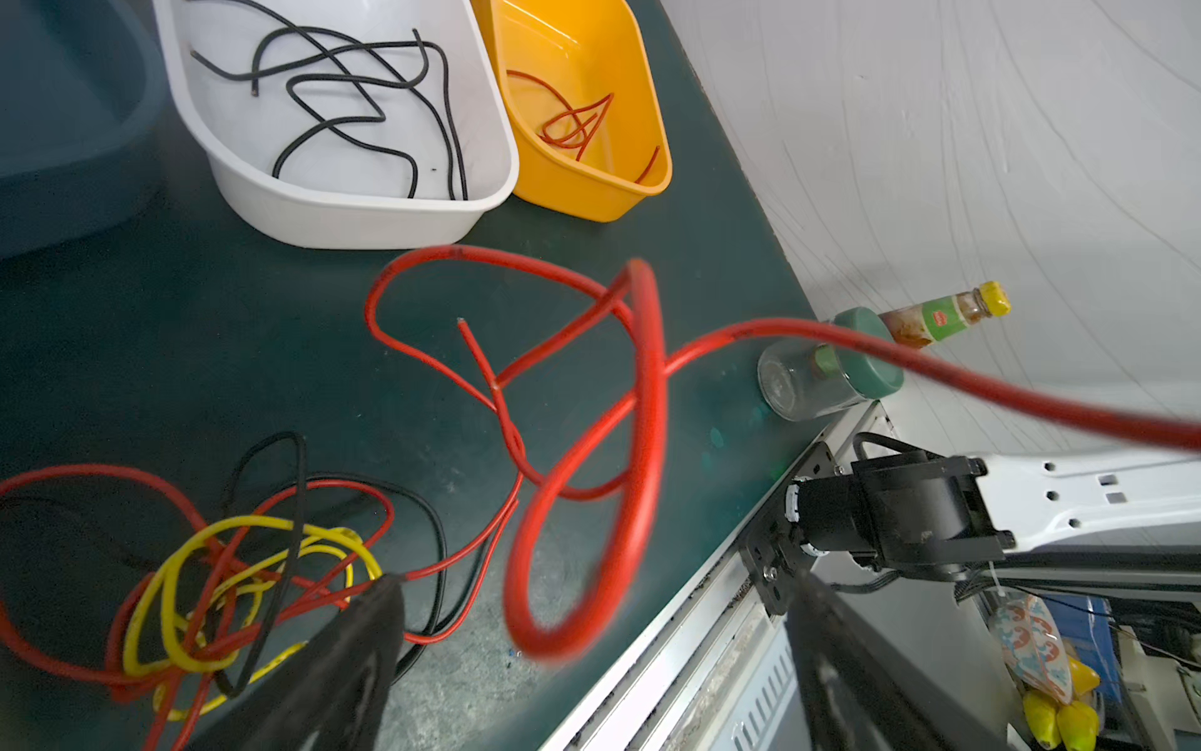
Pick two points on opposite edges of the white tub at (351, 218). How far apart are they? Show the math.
True span ≈ 16.2 cm
Edges: (186, 125), (509, 125)
Span in pixels = 509 - 186 = 323 px
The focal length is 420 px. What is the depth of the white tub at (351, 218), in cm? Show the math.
Distance = focal length · true span / span in pixels = 420 · 16.2 / 323 = 21.1 cm
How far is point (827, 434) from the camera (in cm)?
51.5
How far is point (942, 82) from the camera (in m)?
0.481
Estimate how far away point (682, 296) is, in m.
0.436
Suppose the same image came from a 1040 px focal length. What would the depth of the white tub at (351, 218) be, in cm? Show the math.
Distance = focal length · true span / span in pixels = 1040 · 16.2 / 323 = 52.2 cm
